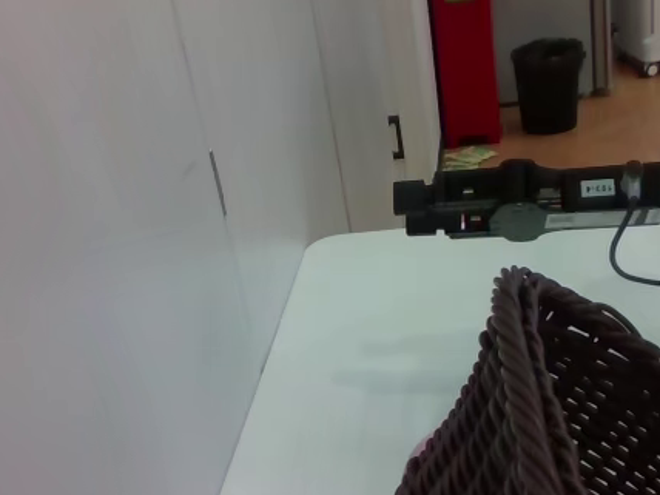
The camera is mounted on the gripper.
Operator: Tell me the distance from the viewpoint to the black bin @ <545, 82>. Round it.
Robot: 84 inches
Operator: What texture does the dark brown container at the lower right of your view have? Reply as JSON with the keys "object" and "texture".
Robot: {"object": "dark brown container", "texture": "woven"}
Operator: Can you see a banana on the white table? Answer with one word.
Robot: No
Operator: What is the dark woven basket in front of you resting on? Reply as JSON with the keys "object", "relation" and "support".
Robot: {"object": "dark woven basket", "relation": "on", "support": "white table"}
